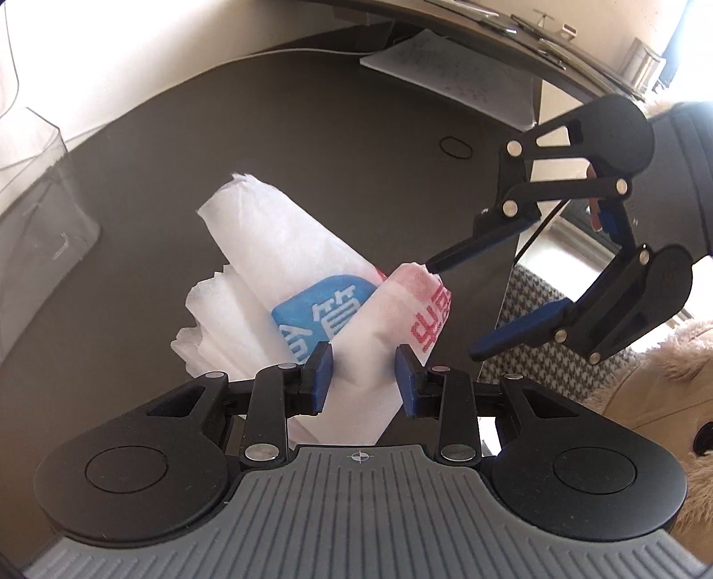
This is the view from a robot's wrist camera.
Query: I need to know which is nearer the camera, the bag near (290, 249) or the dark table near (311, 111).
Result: bag
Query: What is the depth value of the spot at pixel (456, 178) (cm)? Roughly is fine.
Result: 33
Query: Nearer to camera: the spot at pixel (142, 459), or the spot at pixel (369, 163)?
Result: spot at pixel (142, 459)
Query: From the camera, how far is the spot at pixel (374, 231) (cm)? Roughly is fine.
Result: 27
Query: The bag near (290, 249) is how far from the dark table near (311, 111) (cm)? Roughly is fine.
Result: 27
